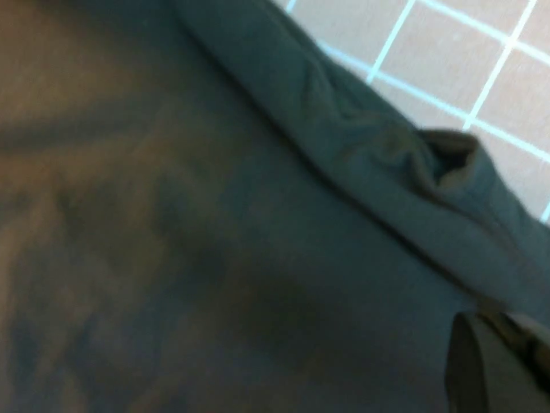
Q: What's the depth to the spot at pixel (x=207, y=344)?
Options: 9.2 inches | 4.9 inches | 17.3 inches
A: 9.2 inches
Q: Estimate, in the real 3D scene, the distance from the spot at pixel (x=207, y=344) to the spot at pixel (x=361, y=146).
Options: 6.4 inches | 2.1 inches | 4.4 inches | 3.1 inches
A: 4.4 inches
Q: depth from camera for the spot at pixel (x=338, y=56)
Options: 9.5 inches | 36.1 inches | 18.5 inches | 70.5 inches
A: 9.5 inches
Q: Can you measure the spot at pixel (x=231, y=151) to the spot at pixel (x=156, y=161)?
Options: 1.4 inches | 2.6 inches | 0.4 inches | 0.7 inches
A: 1.4 inches
